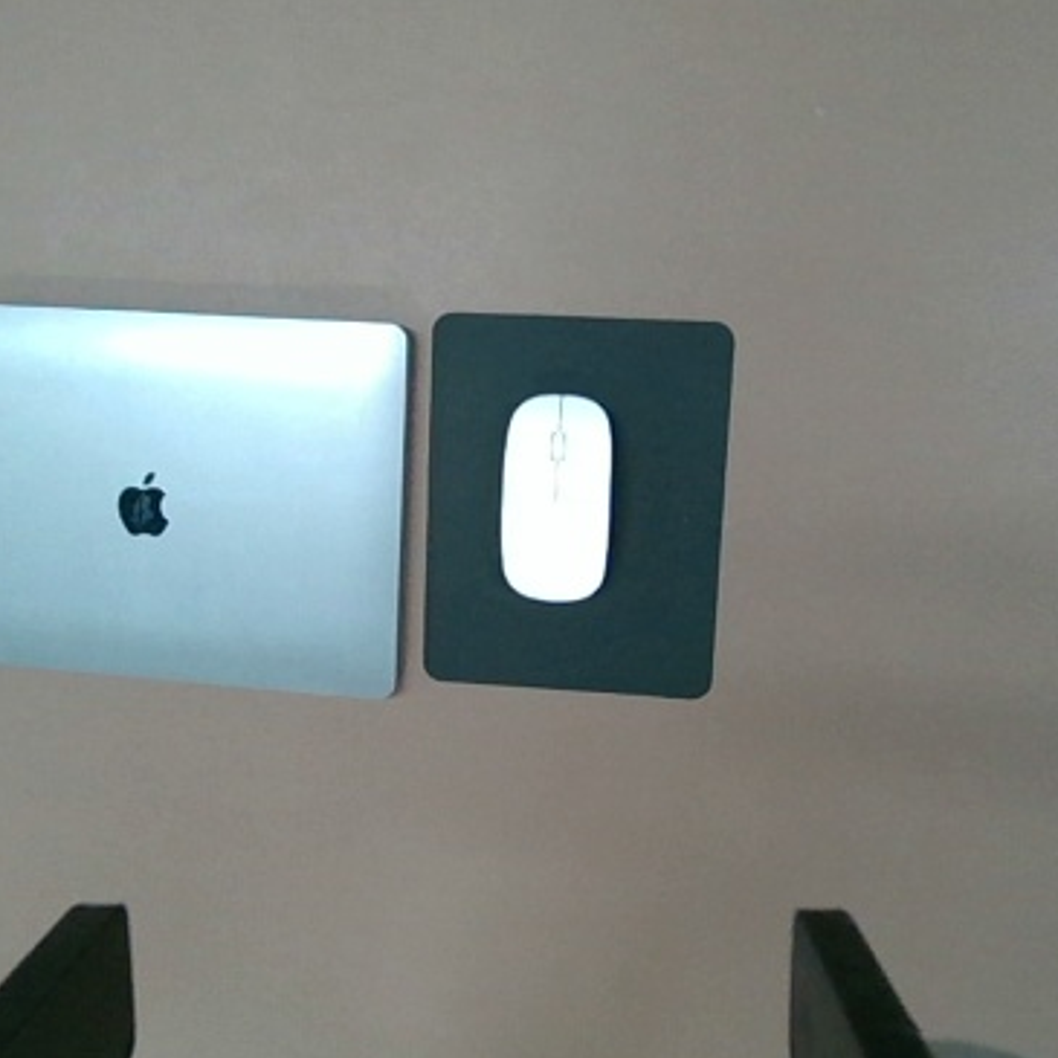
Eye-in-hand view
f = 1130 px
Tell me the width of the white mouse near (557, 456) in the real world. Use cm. roughly 5.9 centimetres
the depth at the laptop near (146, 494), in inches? roughly 25.2 inches
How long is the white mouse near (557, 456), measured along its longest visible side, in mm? roughly 113 millimetres
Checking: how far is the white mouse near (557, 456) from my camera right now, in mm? roughly 614 millimetres
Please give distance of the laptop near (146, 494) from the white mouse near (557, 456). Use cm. roughly 23.7 centimetres
